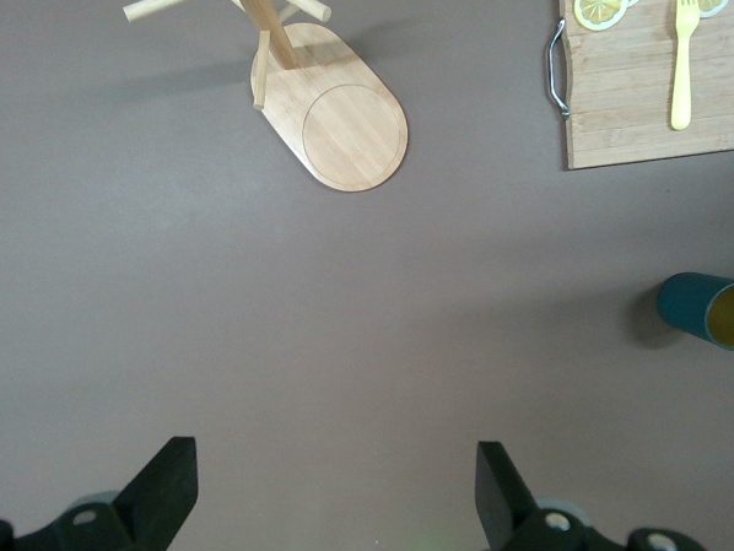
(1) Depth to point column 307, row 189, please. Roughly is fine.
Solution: I'd estimate 61cm.
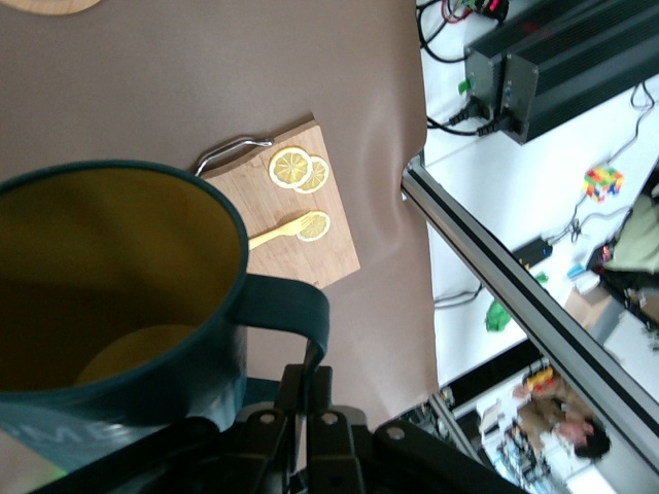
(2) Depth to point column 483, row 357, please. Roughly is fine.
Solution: I'd estimate 159cm.
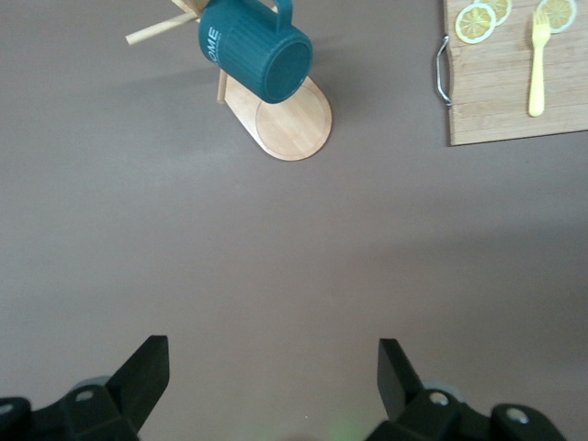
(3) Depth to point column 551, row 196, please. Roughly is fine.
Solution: I'd estimate 61cm.
